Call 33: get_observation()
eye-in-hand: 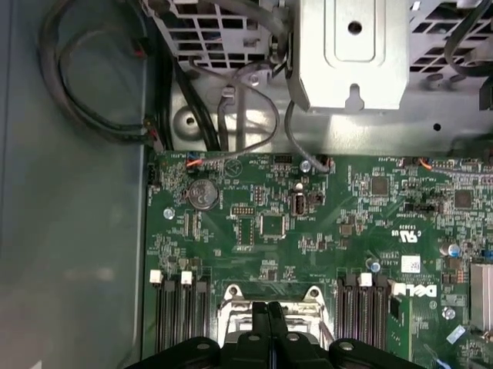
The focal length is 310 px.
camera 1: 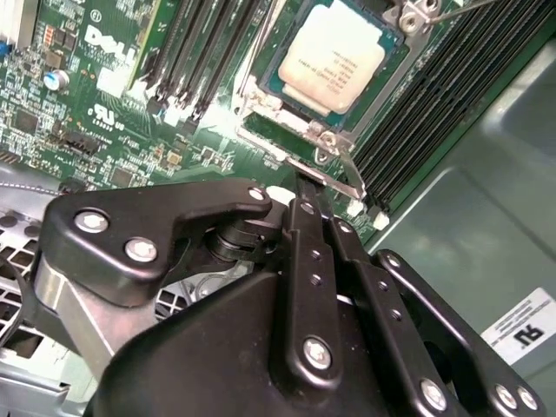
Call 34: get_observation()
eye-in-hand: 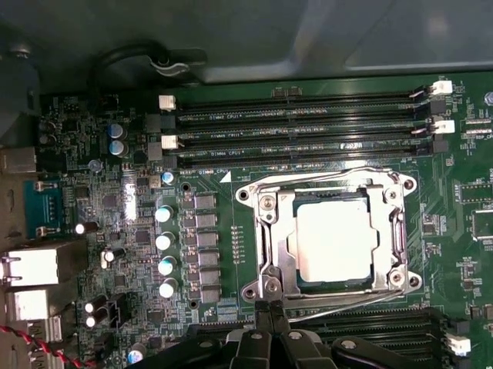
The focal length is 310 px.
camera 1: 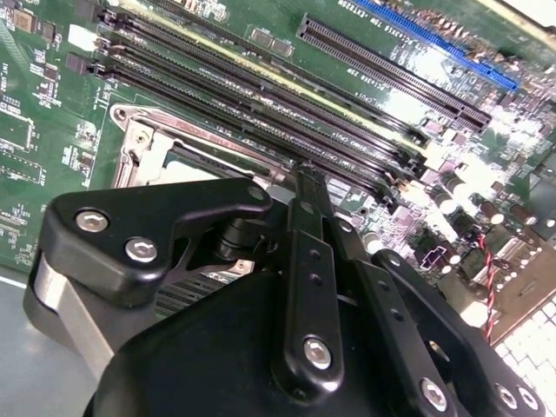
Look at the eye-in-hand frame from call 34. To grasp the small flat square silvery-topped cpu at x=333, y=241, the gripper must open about 45 millimetres.
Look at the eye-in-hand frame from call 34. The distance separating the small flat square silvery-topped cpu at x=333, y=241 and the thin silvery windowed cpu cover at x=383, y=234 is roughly 28 millimetres.
